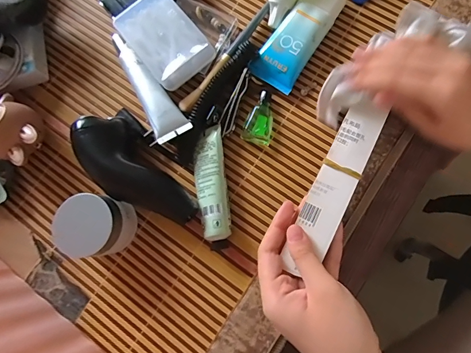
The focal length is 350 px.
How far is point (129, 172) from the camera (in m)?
0.298
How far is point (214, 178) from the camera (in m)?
0.311
